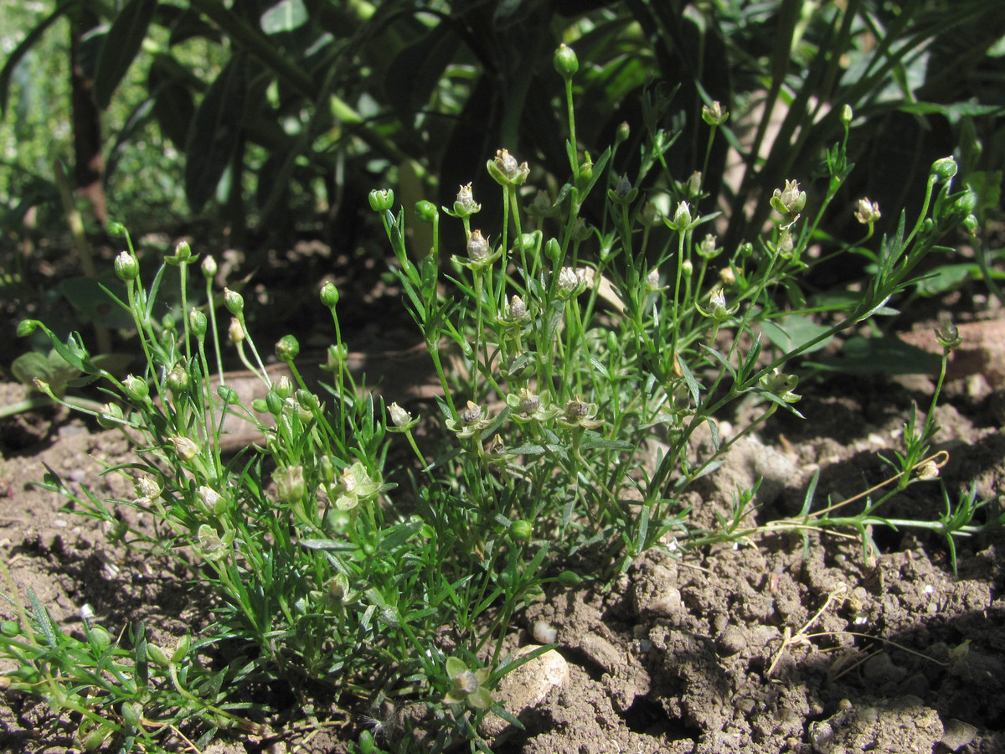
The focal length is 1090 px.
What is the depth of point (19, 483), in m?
0.195
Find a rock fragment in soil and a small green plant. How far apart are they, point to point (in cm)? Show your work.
Rock fragment in soil: at (526, 689), depth ≈ 14.7 cm
Small green plant: at (632, 337), depth ≈ 16.0 cm
Offset in the image plane ≈ 5.1 cm
Depth offset = 16.0 − 14.7 = 1.3 cm
Straight-line distance = √(offset in the image plane² + depth offset²) = √(5.1² + 1.3²) = 5.3 cm
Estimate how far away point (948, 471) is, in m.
0.178
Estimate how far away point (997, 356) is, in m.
0.211
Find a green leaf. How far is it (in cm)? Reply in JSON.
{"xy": [215, 131], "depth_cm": 23.3}
